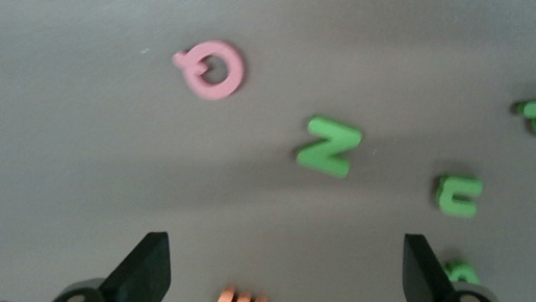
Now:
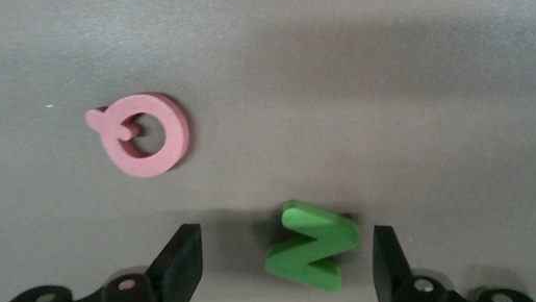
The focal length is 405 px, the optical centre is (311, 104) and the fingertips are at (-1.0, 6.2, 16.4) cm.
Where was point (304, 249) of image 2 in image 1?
[324, 146]
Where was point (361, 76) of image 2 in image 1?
[363, 28]
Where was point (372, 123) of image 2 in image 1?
[369, 61]
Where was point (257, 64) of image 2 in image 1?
[291, 19]
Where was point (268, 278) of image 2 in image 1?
[297, 168]
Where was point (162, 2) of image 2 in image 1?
out of view
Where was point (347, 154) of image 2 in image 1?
[352, 84]
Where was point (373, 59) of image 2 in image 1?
[371, 16]
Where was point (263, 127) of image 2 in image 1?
[295, 64]
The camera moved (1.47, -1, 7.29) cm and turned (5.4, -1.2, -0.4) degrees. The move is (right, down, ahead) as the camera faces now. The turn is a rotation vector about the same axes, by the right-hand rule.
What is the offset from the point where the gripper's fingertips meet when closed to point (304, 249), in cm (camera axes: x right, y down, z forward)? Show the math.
Same point in image 1: (324, 146)
Lens distortion: small
Without the rotation = (324, 146) rotated by (-5.4, 1.2, 0.4) degrees = (332, 185)
Parallax in y = 185 - 249 = -64 px
Pixels from centre = 185 - 104 = 81 px
Depth = (focal length * move down - pixels from centre * move ahead) / parallax = (405 * (-1) - 81 * 7.29) / (-64) = (-405 - 590.49) / (-64) = -995.49 / (-64) = 15.6 cm
Right of the camera = (x - centre x) * depth / focal length = (304 - 311) * 15.6 / 405 = -0.3 cm
Down from the camera = (y - centre y) * depth / focal length = (249 - 104) * 15.6 / 405 = 5.6 cm
Offset = (right, down, depth) - fingertips = (-0.3, 5.6, 15.6) - (-1.0, 6.2, 16.4) = (0.7, -0.6, -0.8) cm
If I closed now, would that point be between the fingertips? yes
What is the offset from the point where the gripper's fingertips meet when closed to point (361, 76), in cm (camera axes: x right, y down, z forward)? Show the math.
Same point in image 1: (363, 28)
Lens distortion: small
Without the rotation = (363, 28) rotated by (-5.4, 1.2, 0.4) degrees = (371, 67)
Parallax in x = 371 - 361 = 10 px
Pixels from centre = 371 - 311 = 60 px
Depth = (focal length * move right - pixels from centre * move ahead) / parallax = (405 * 1.47 - 60 * 7.29) / 10 = (595.35 - 437.4) / 10 = 157.95 / 10 = 15.8 cm
Right of the camera = (x - centre x) * depth / focal length = (361 - 311) * 15.8 / 405 = 2.0 cm
Down from the camera = (y - centre y) * depth / focal length = (76 - 104) * 15.8 / 405 = -1.1 cm
Offset = (right, down, depth) - fingertips = (2.0, -1.1, 15.8) - (-1.0, 6.2, 16.4) = (3.0, -7.3, -0.6) cm
If I closed now, would that point be between the fingertips? no
